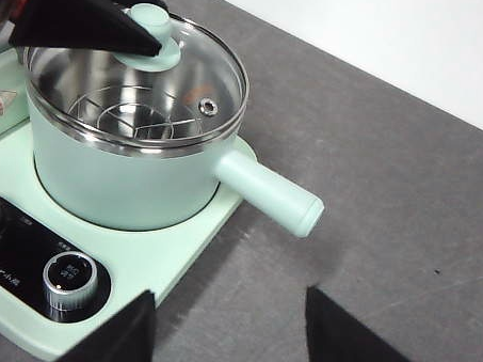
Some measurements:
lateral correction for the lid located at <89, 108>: left
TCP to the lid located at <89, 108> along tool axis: 274 mm
